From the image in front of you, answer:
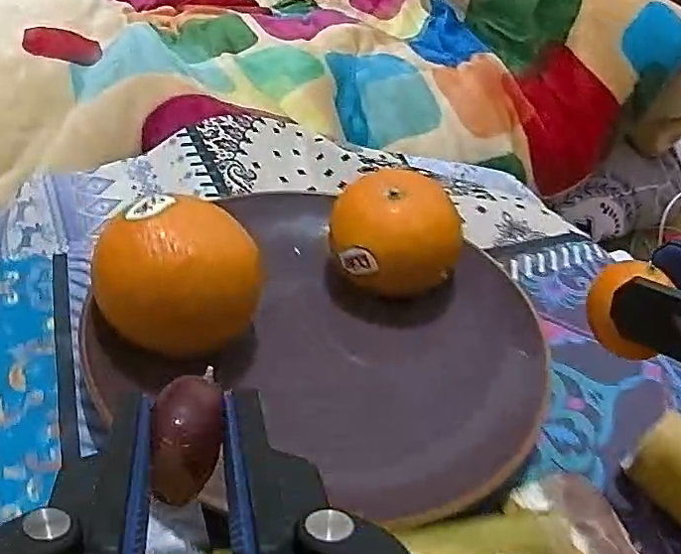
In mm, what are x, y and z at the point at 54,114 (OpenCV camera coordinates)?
(-231, -135, 449)

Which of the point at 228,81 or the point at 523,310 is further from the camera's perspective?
the point at 228,81

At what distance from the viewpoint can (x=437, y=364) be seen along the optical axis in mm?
259

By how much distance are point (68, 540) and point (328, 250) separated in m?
0.244

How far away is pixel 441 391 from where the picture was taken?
0.811 feet

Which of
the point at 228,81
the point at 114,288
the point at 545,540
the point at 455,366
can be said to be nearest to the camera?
the point at 545,540

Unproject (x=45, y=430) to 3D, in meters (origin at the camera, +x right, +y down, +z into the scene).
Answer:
(-0.107, 0.059, 0.203)

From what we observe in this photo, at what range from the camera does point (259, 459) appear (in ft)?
0.314

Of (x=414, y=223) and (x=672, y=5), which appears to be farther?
(x=672, y=5)

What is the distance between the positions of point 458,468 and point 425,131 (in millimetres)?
421

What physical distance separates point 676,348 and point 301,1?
3.063 ft

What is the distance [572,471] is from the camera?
9.18 inches

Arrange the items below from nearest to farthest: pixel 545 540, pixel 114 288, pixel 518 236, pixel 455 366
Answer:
pixel 545 540 < pixel 114 288 < pixel 455 366 < pixel 518 236

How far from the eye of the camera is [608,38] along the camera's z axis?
0.604 metres

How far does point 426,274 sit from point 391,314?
2.4 centimetres

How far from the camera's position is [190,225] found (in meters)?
0.216

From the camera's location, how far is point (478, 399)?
242 millimetres

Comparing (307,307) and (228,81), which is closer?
(307,307)

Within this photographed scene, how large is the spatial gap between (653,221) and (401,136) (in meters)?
0.421

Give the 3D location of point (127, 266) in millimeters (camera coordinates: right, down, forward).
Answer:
(-74, -4, 205)

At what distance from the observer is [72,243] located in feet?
1.250

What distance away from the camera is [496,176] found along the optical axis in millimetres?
584

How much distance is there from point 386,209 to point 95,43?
1.510 ft
